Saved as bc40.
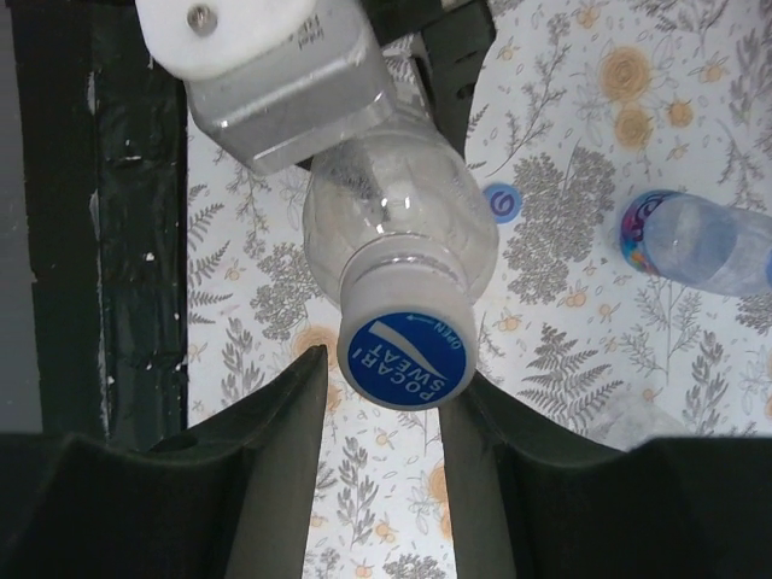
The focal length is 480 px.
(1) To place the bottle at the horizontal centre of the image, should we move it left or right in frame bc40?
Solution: left
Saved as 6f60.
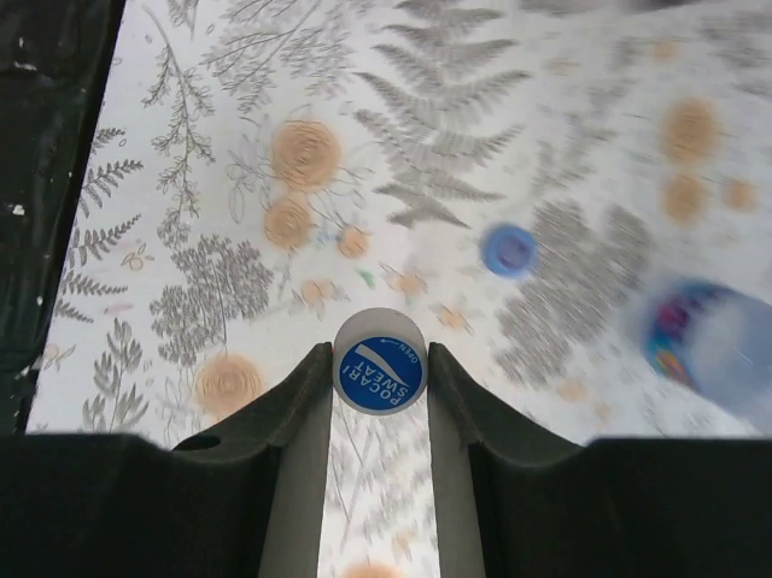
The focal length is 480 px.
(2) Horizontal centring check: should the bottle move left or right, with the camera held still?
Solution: left
